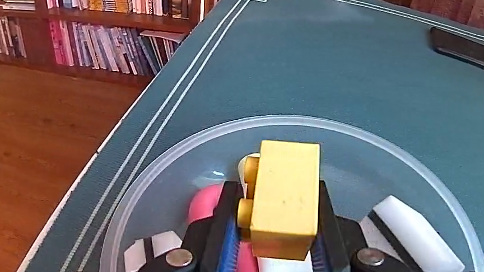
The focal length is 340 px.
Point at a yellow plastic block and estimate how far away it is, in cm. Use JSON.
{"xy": [286, 195], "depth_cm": 9.8}
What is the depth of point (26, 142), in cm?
111.2
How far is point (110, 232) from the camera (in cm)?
16.0
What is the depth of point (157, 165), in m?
0.198
